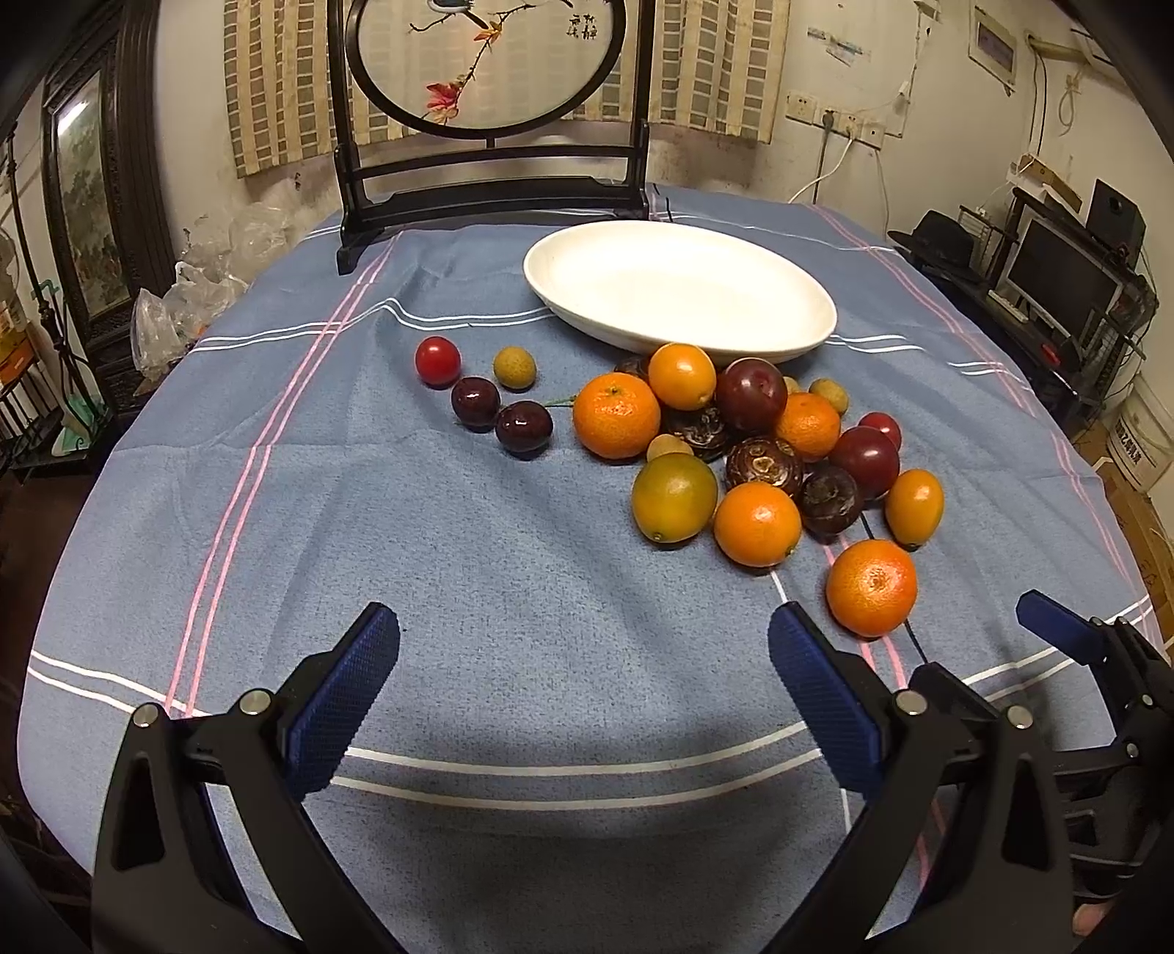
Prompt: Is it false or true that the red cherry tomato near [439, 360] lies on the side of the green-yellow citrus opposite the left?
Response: false

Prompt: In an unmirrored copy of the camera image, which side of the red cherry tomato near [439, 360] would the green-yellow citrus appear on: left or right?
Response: right

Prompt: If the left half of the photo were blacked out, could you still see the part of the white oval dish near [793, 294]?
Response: yes

